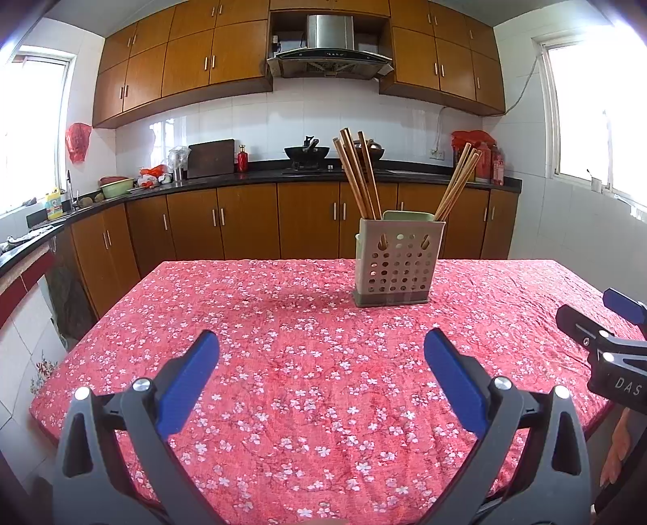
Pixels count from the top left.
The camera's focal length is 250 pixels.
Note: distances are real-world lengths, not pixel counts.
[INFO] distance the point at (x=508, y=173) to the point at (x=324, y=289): 7.5 feet
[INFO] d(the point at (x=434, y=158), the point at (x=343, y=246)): 4.3 feet
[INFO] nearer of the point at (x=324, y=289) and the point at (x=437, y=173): The point at (x=324, y=289)
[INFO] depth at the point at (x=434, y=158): 6.6 feet
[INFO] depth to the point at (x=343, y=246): 5.5 feet
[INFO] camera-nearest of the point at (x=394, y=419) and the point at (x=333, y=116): The point at (x=394, y=419)
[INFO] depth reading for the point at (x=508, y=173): 5.6 feet
